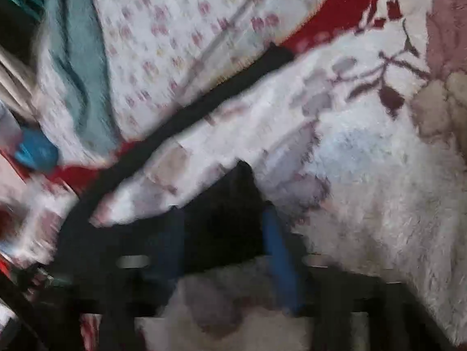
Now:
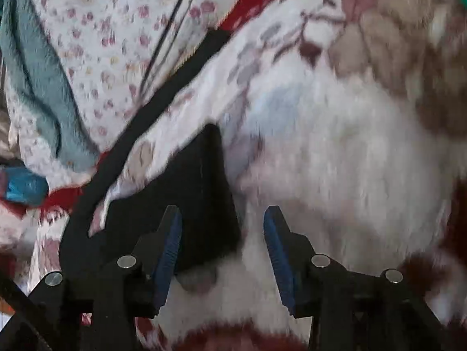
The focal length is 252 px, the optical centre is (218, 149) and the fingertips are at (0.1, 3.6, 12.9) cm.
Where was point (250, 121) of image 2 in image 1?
[317, 157]
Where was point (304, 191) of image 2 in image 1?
[369, 253]
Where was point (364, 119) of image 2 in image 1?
[442, 190]
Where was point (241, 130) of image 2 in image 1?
[306, 165]
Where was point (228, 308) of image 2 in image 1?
out of view
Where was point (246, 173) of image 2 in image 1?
[303, 215]
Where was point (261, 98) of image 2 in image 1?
[333, 136]
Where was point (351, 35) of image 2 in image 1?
[435, 93]
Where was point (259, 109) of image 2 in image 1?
[329, 147]
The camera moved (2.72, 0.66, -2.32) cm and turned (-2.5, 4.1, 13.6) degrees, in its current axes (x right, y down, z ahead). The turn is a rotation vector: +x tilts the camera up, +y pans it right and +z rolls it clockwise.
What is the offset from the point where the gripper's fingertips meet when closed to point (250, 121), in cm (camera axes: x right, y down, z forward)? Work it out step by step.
Same point in image 1: (317, 157)
Lens distortion: too large to triangulate
Depth by eye ≈ 17.2 cm
Right of the camera = (x − centre x) × depth / focal length = (250 − 218) × 17.2 / 252 = 2.2 cm
Down from the camera = (y − centre y) × depth / focal length = (121 − 149) × 17.2 / 252 = -1.9 cm
From the fingertips = (right, down, depth) − fingertips = (2.2, -1.9, 17.2) − (0.1, 3.6, 12.9) = (2.1, -5.5, 4.3) cm
Between the fingers? no
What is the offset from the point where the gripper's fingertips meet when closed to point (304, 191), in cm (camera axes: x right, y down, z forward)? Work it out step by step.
Same point in image 1: (369, 253)
Lens distortion: too large to triangulate
Depth by eye ≈ 12.3 cm
Right of the camera ≈ 4.4 cm
Down from the camera ≈ 2.1 cm
From the fingertips = (right, down, depth) − fingertips = (4.4, 2.1, 12.3) − (0.1, 3.6, 12.9) = (4.3, -1.5, -0.6) cm
Between the fingers? maybe
